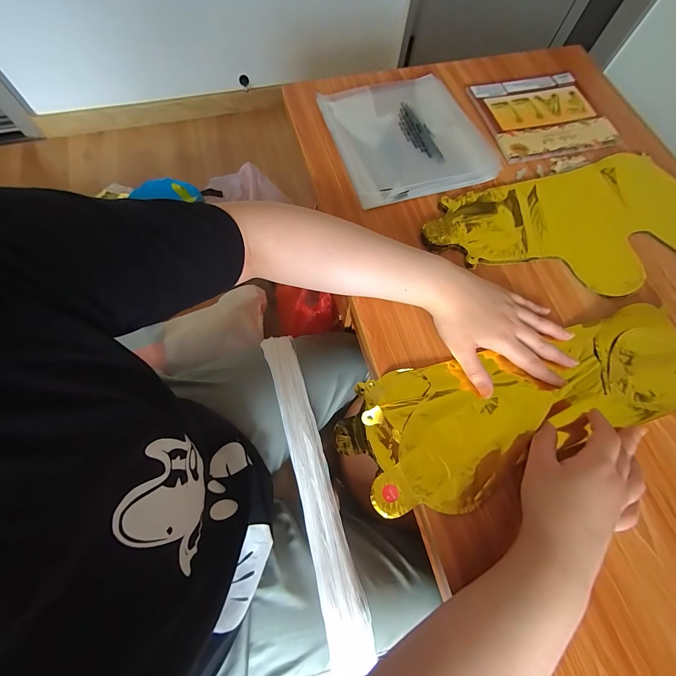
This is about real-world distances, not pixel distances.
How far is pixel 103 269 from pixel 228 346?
0.39m

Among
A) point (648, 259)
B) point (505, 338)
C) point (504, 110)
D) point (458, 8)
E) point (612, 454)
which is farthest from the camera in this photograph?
point (458, 8)

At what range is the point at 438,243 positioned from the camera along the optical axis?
394 millimetres

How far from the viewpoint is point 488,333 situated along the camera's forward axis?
32.5cm

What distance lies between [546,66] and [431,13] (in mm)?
1113

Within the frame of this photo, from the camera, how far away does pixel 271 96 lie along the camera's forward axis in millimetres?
1500

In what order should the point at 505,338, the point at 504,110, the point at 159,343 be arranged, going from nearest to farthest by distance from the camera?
the point at 505,338 < the point at 504,110 < the point at 159,343

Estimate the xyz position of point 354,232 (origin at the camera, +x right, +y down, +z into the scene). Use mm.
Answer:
(18, -112, 327)

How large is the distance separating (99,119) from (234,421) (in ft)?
5.71

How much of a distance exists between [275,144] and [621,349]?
1.81 m

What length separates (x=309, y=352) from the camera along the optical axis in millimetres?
589

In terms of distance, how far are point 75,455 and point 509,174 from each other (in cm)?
57.3

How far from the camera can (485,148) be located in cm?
44.6

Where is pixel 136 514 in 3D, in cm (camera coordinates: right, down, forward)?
(-16.4, 14.4, 25.2)

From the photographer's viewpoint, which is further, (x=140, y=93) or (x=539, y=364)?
(x=140, y=93)

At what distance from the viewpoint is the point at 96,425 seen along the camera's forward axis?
0.23 meters

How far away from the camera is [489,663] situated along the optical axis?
0.22 meters

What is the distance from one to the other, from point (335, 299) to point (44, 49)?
5.048ft

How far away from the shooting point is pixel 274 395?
0.52 meters

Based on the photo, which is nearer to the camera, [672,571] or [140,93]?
[672,571]

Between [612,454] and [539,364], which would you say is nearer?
[612,454]

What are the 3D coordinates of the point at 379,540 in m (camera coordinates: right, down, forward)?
(0.068, 0.332, 0.507)

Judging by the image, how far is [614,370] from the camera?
34.7 centimetres
